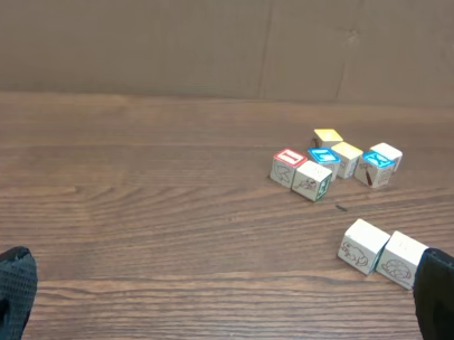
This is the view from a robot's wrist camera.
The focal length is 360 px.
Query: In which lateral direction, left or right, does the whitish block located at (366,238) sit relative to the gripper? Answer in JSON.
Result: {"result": "right"}
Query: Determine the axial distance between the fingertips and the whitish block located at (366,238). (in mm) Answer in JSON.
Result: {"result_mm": 174}
